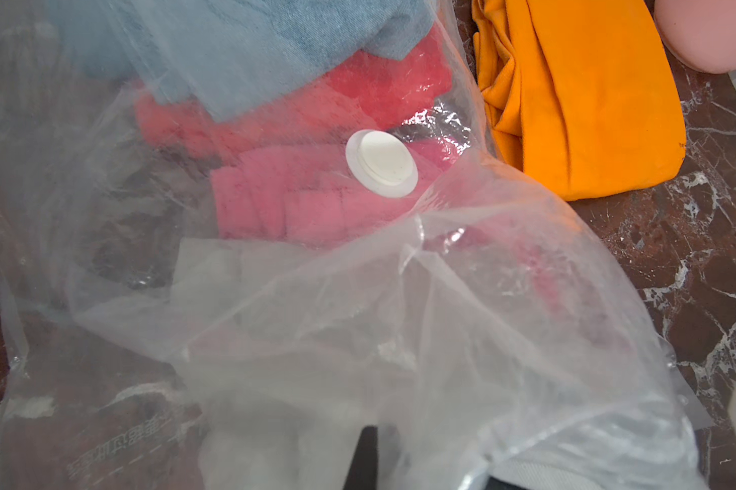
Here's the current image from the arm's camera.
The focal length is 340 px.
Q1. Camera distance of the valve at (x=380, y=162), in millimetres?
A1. 229 mm

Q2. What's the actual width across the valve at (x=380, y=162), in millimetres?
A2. 55 mm

